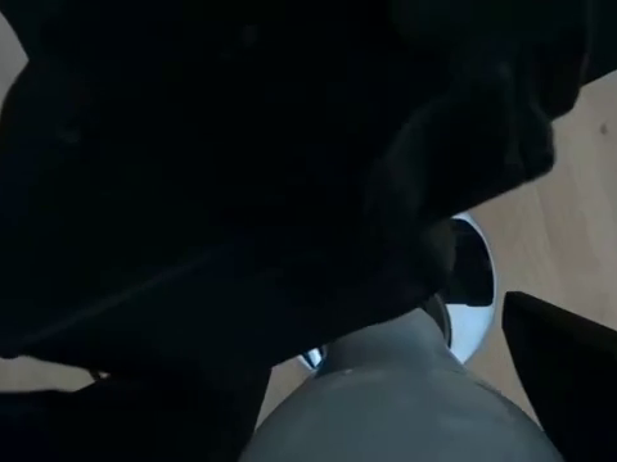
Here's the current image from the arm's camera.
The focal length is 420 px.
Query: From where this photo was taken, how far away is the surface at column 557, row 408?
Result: It's roughly 8 cm from the lens.
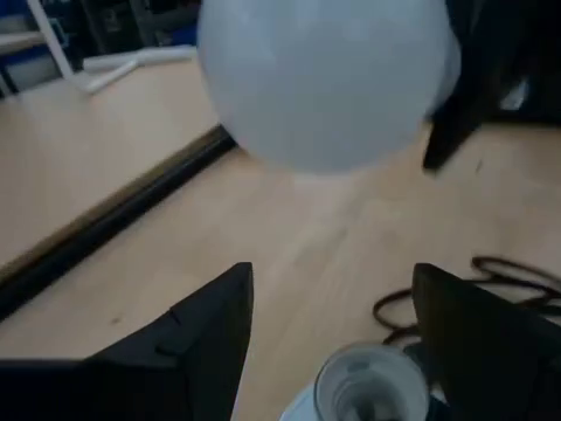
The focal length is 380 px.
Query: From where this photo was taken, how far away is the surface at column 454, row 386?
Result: It's roughly 8 cm from the lens.
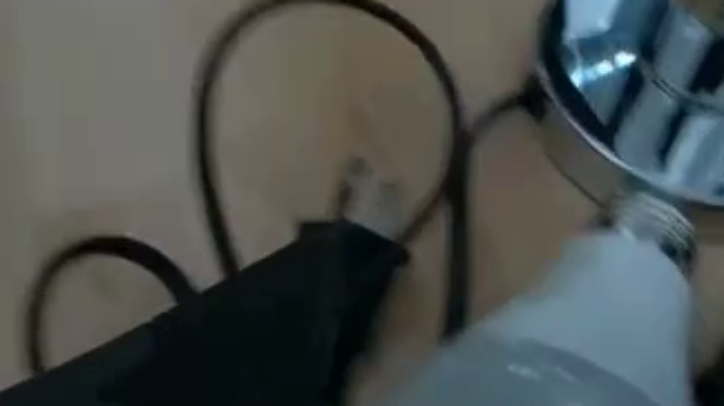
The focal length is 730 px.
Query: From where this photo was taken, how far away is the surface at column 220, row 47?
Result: It's roughly 22 cm from the lens.
